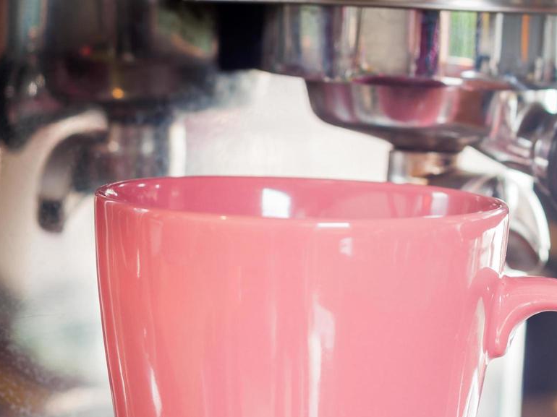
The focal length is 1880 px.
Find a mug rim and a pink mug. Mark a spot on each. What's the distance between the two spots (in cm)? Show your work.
Mug rim: pixel (236, 215), depth ≈ 38.5 cm
Pink mug: pixel (312, 407), depth ≈ 38.8 cm
Offset in the image plane ≈ 4.2 cm
Depth offset = 38.8 - 38.5 = 0.3 cm
Total distance = sqrt(offset in the image plane^2 + depth offset^2) = sqrt(4.2^2 + 0.3^2) = 4.2 cm
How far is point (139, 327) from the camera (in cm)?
39.2
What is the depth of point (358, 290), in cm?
38.6
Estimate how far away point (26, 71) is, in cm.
45.7
